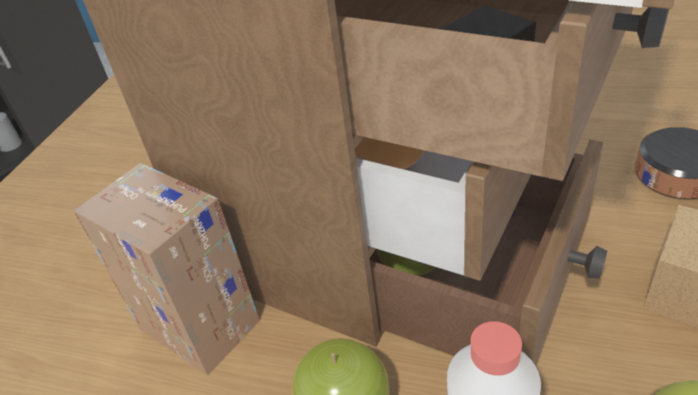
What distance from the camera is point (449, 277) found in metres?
0.570

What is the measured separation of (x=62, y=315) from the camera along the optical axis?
0.604 metres

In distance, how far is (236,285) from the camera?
524mm

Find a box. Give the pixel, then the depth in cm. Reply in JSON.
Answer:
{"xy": [172, 263], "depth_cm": 45.3}

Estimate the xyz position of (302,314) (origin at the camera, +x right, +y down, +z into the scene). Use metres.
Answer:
(-0.043, 0.108, 0.563)

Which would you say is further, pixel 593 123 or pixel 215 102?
pixel 593 123

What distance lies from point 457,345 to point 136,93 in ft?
1.052

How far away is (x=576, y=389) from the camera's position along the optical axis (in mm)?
484

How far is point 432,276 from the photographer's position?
0.573m

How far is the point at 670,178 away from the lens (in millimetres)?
613

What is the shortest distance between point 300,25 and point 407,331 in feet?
0.934

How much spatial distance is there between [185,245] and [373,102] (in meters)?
0.185

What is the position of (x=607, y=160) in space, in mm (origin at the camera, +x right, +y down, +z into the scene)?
(288, -42, 684)

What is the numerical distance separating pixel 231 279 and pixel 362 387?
14.9cm

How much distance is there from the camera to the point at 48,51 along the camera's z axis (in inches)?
69.57

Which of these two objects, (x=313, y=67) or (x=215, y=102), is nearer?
(x=313, y=67)

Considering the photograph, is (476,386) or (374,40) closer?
(374,40)

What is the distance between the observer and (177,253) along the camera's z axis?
17.84 inches
